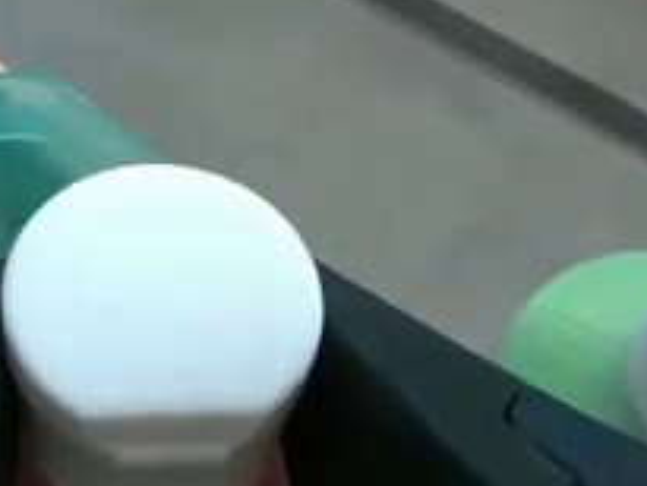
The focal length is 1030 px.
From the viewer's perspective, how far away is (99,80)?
148.0 cm

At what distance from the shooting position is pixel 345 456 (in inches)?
3.57

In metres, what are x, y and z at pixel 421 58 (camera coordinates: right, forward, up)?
(0.142, 1.619, 0.282)

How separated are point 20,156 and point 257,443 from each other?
0.17 metres

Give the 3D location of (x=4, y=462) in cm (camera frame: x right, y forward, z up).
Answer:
(-2.7, 8.6, -1.9)

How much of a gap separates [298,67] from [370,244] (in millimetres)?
324

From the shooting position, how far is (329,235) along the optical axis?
1.40m

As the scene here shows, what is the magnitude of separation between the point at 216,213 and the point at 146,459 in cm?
2.3

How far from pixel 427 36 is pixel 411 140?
0.22 metres

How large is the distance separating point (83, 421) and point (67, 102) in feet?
0.53

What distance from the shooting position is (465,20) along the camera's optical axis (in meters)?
1.69

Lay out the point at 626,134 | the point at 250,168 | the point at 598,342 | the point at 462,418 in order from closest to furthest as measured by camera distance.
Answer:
the point at 462,418 < the point at 598,342 < the point at 250,168 < the point at 626,134

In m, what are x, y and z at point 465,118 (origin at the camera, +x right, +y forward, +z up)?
(0.196, 1.562, 0.183)

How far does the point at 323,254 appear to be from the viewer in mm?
1374

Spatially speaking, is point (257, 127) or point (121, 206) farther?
point (257, 127)

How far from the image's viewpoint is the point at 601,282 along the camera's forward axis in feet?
0.43

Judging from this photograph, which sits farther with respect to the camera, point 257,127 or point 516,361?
point 257,127

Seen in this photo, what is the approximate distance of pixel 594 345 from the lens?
0.407 feet

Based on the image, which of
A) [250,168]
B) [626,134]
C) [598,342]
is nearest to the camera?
[598,342]

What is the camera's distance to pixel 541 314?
0.424 feet

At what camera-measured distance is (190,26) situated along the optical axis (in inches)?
62.15

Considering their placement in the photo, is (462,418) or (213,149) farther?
(213,149)
